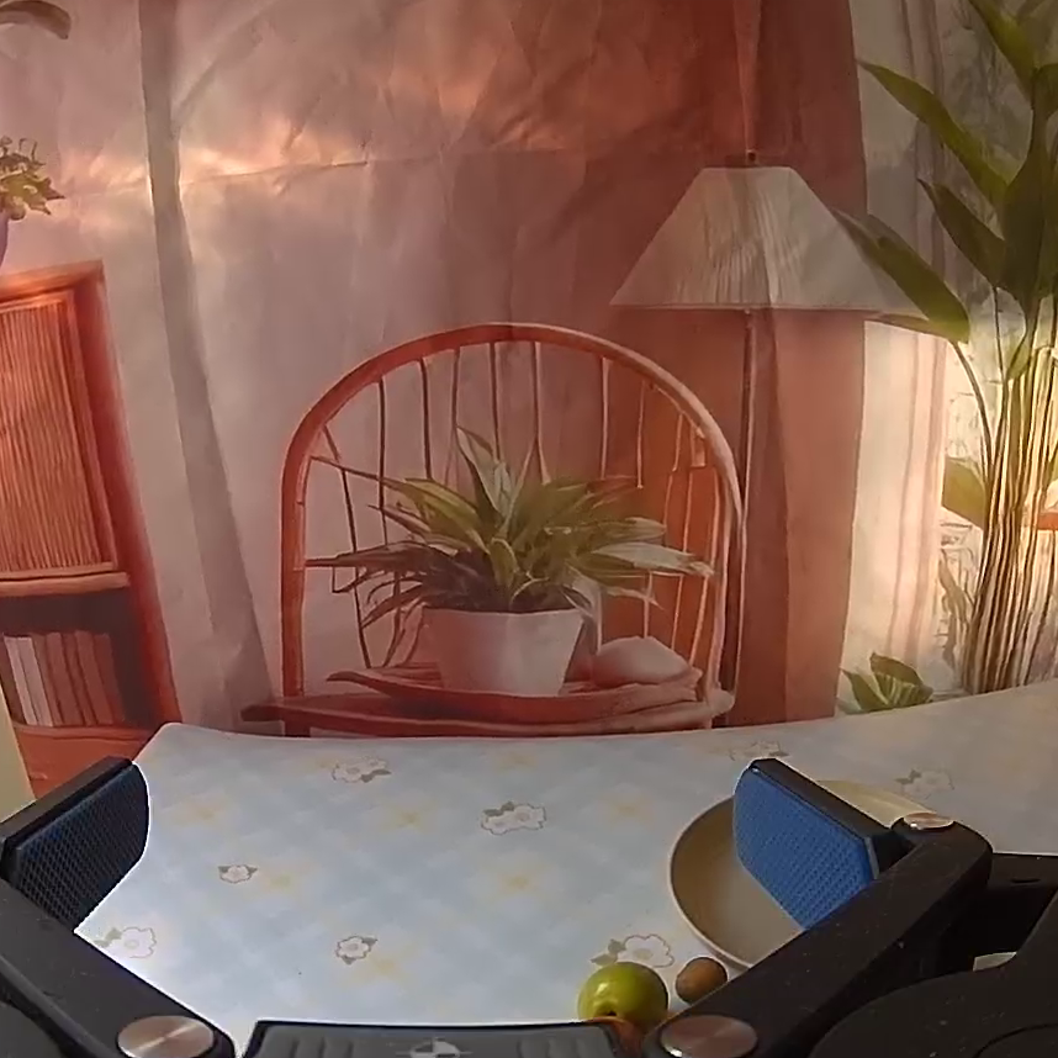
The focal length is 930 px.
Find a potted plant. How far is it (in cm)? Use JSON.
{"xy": [506, 569], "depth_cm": 80.8}
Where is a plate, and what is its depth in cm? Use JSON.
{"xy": [718, 898], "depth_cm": 52.2}
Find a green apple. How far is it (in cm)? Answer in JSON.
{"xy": [629, 992], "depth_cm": 41.5}
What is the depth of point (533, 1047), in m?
0.061
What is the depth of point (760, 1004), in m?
0.065
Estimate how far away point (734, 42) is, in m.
0.641
